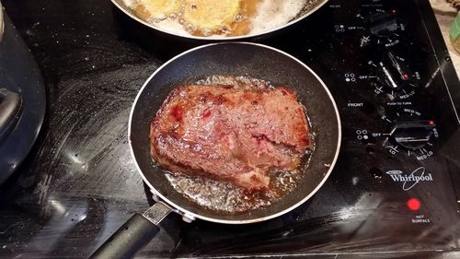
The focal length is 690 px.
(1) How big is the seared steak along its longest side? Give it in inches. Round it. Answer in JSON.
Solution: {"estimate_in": 7}
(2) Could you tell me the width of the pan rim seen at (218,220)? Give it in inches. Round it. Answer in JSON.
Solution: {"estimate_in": 8}
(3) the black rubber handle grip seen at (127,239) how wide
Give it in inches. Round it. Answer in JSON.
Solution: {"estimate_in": 1}
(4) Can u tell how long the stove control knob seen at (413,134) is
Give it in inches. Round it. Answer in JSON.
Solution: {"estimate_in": 2}
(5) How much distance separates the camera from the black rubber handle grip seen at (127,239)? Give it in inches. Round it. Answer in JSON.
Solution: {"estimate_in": 26}
